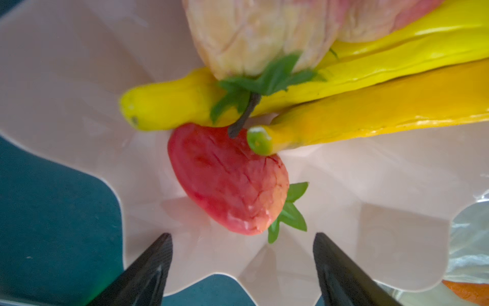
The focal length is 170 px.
### In the camera's picture, would you move the gripper up or down to point at the red strawberry?
Up.

